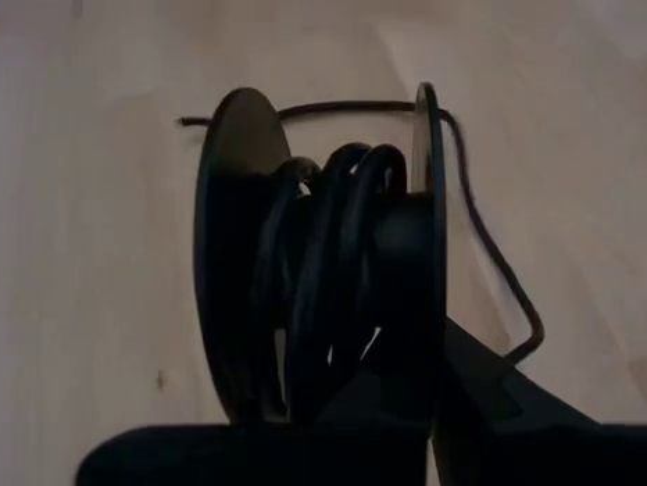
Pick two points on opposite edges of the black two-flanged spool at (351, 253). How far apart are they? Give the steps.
Physical span ≈ 4.8 cm
Opposite edges: (193, 257), (444, 251)
Apparent span = √((444 − 193)² + (257 − 251)²) = 251 px
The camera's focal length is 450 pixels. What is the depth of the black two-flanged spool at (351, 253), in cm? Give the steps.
Depth = focal length × physical span ÷ apparent span = 450 × 4.8 ÷ 251 = 8.6 cm
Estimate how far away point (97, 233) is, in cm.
20.9
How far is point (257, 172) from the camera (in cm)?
10.3
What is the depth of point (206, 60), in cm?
25.5
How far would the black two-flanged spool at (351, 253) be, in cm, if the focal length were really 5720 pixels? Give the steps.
Depth = focal length × physical span ÷ apparent span = 5720 × 4.8 ÷ 251 = 109.4 cm
